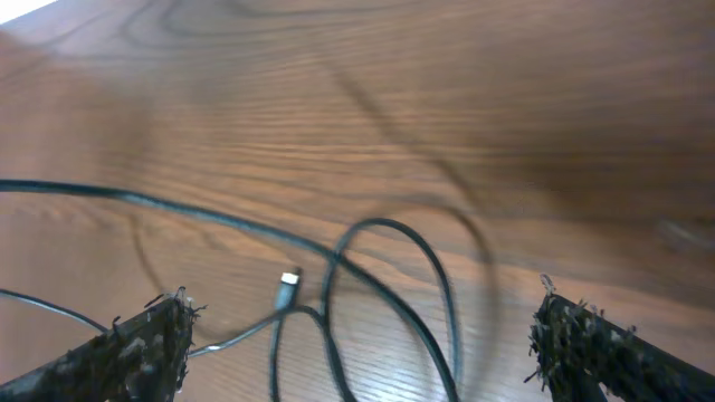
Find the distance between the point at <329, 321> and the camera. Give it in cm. ~23.9 centimetres
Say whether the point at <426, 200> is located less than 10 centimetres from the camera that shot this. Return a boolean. false
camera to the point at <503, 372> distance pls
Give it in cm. ~18.6 centimetres
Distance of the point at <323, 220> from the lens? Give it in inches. ~10.2 inches
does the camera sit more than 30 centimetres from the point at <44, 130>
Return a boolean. true
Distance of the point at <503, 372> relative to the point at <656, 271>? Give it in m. ~0.087 metres
